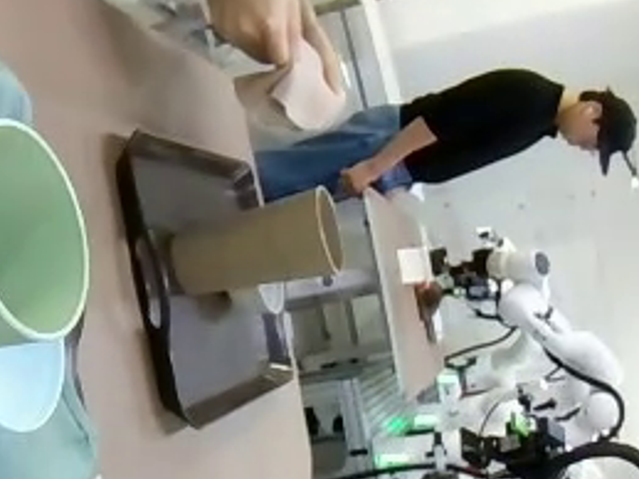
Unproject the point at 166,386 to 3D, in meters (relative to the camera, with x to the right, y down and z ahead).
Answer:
(-0.136, 0.131, 0.788)

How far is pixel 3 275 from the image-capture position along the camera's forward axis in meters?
0.360

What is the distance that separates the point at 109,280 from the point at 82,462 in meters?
0.205

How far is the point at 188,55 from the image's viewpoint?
110.1 centimetres

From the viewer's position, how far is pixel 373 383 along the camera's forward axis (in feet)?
9.180

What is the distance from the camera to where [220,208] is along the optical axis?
1077 millimetres

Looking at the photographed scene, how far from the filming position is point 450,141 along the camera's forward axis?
110.98 inches

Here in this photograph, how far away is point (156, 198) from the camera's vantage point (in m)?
0.885

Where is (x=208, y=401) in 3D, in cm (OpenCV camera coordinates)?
(-11.0, 16.2, 88.7)

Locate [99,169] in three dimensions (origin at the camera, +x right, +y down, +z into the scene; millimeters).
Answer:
(-192, -65, 781)

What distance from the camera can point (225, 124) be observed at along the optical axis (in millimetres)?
1193

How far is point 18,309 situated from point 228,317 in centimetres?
67.5

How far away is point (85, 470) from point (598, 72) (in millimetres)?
4593

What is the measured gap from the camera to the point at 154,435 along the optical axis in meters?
0.769

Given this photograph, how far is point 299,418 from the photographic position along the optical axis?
4.121ft
